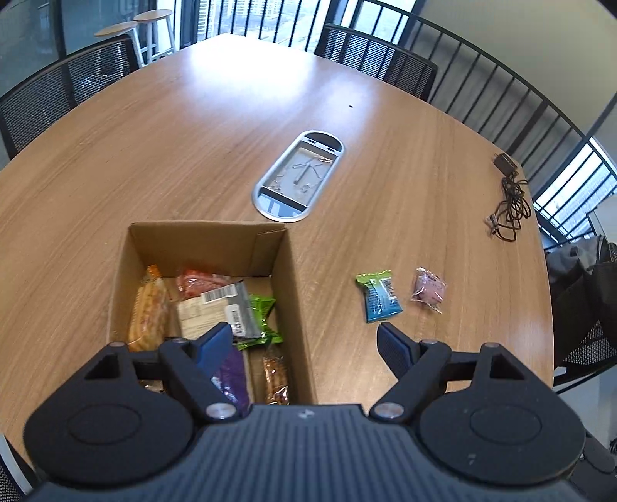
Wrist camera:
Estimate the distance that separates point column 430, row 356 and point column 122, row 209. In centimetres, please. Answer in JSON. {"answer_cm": 41.3}
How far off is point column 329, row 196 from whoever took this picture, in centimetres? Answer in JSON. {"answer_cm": 44.2}
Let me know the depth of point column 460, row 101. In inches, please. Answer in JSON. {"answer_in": 51.6}
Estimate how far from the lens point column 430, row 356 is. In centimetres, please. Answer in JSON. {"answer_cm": 8.7}
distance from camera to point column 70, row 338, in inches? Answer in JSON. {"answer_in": 9.5}
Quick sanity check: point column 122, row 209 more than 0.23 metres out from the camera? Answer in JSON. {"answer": true}
